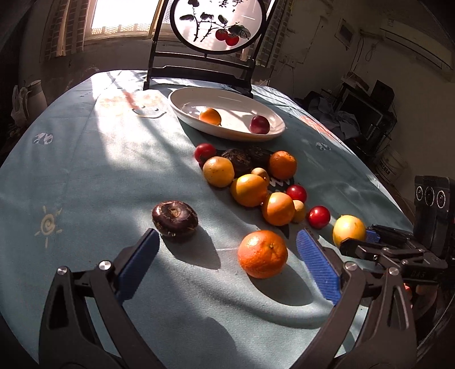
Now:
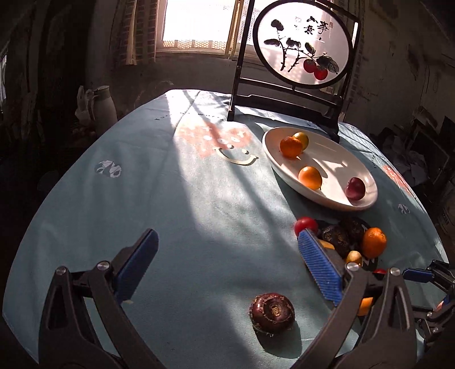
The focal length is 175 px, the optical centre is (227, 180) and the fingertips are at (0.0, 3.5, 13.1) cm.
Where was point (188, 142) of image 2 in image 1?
[106, 108]
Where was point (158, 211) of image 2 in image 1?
[80, 158]
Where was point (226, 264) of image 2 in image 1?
[133, 185]
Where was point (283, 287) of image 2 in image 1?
[187, 200]
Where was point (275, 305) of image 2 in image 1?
[175, 208]
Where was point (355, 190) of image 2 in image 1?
[259, 126]
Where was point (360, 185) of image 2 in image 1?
[263, 121]
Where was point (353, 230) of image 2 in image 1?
[255, 154]
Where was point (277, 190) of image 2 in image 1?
[181, 131]
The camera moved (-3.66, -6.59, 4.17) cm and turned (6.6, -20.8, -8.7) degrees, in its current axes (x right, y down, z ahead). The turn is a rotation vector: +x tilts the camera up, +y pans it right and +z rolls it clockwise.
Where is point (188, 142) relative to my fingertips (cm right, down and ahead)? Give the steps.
Same point in image 1: (106, 108)
Lens distortion: too large to triangulate
Depth by eye ≈ 30.1 cm
Right of the camera ≈ -7.0 cm
Down from the camera ≈ -6.8 cm
From the fingertips = (right, down, depth) − fingertips = (-7.0, -6.8, 30.1) − (0.0, 3.5, 13.1) = (-7.0, -10.3, 17.0) cm
Is that point where the fingertips would close? no
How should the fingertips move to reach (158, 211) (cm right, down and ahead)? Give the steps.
Same point in image 1: (80, 158)
Lens distortion: too large to triangulate
Depth by eye ≈ 19.0 cm
Right of the camera ≈ -8.0 cm
Down from the camera ≈ 3.6 cm
From the fingertips = (right, down, depth) − fingertips = (-8.0, 3.6, 19.0) − (0.0, 3.5, 13.1) = (-8.0, 0.1, 5.9) cm
Is that point where the fingertips would close? no
